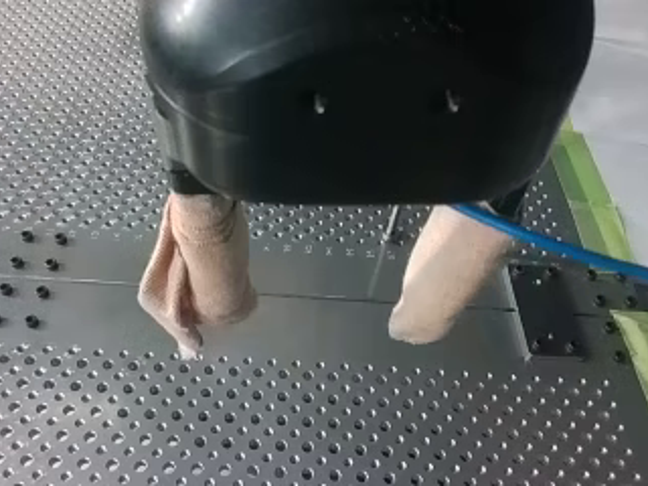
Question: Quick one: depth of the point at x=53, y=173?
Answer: About 60.9 centimeters.

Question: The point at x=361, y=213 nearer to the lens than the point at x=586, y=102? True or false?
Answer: True.

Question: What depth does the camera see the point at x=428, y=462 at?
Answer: About 46.1 centimeters.

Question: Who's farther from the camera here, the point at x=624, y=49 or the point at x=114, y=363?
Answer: The point at x=624, y=49.

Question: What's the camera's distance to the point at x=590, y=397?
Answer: About 51.4 centimeters.

